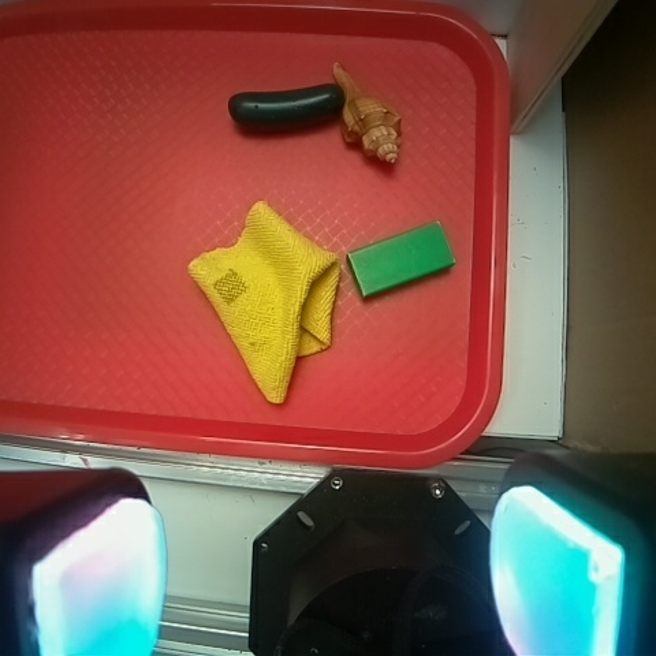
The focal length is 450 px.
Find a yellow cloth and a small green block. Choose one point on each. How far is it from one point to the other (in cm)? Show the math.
Yellow cloth: pixel (267, 290), depth ~ 27.1 cm
Small green block: pixel (402, 257), depth ~ 28.1 cm
Offset across the image ~ 8.6 cm
Depth offset = 28.1 - 27.1 = 1.0 cm
Distance = sqrt(offset across the image**2 + depth offset**2) = sqrt(8.6**2 + 1.0**2) = 8.7 cm
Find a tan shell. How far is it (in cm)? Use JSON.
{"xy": [369, 125], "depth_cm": 28.0}
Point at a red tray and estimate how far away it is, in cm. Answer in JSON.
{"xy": [60, 205], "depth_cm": 30.1}
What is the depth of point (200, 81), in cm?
30.7
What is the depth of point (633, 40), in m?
0.21
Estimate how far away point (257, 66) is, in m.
0.31
